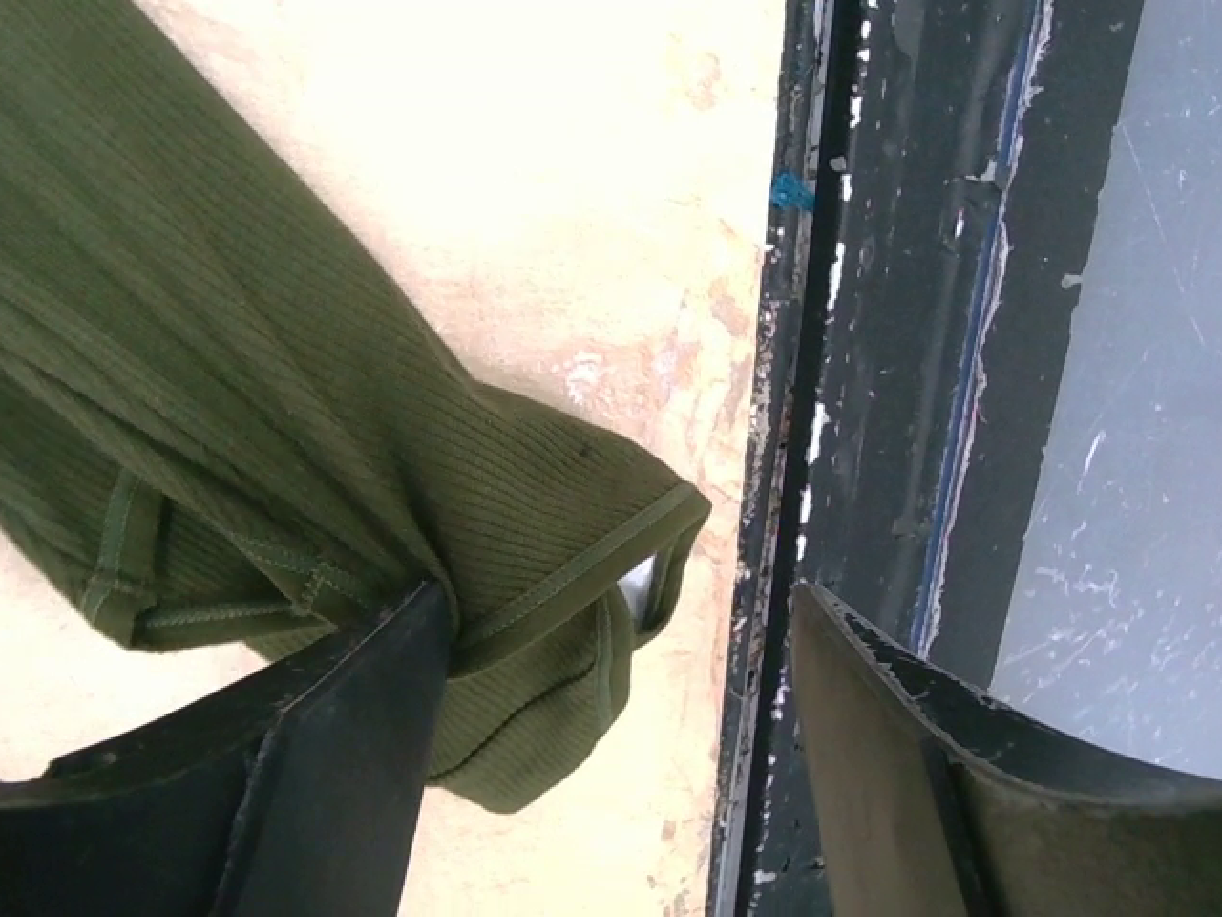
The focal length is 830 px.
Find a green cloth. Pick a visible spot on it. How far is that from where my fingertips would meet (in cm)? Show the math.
Where the fingertips would meet: at (621, 599), depth ≈ 14.8 cm
Green cloth: at (142, 344), depth ≈ 14.0 cm
Forward = object depth - fingertip depth = 14.0 - 14.8 = -0.8 cm
Right of the fingertips ≈ -8.2 cm
Down from the fingertips ≈ -4.5 cm
Total distance = sqrt(forward^2 + right^2 + down^2) = sqrt((-0.8)^2 + (-8.2)^2 + (-4.5)^2) = 9.4 cm
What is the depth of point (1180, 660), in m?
0.428
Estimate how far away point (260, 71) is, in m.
0.147
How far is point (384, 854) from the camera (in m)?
0.110
